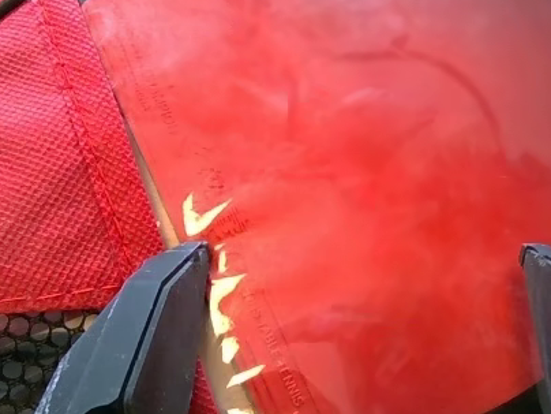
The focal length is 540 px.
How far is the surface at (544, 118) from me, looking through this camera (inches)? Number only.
5.7

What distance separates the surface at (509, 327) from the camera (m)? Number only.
0.123

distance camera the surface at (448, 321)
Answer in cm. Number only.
12.4

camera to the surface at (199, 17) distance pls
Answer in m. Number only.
0.144

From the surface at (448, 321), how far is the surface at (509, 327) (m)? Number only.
0.015

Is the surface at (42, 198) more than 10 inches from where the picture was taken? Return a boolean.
false

